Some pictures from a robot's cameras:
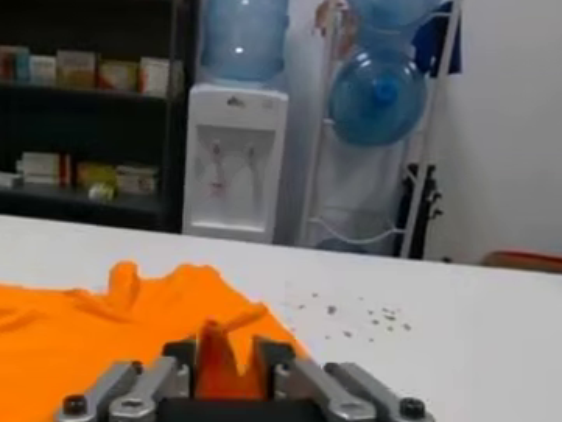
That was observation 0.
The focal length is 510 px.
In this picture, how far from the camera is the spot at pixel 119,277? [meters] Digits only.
0.47
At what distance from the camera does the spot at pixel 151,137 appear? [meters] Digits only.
1.94
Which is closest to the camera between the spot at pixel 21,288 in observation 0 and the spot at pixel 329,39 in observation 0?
spot at pixel 21,288 in observation 0
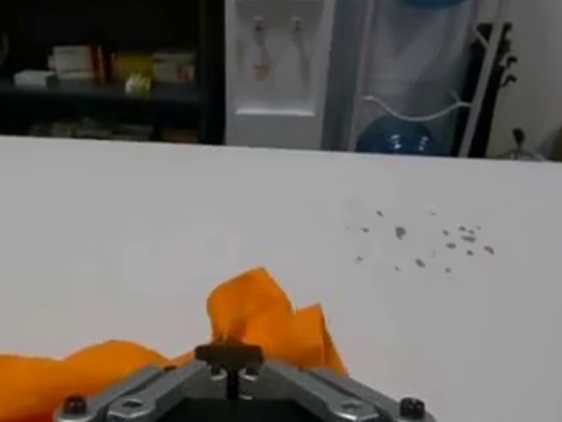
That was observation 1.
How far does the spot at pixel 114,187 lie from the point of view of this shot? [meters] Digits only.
0.52
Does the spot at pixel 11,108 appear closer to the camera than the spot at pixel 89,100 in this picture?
No.
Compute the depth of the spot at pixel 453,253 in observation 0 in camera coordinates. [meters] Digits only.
2.09
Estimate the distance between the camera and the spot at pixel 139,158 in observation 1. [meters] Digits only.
0.57
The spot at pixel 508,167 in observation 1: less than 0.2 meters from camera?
No.
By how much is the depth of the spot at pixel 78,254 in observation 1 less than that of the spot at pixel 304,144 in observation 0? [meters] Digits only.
1.51
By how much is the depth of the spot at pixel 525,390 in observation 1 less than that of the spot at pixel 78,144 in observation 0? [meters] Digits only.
1.60
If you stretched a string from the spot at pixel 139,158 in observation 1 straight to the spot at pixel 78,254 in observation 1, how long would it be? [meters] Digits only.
0.18
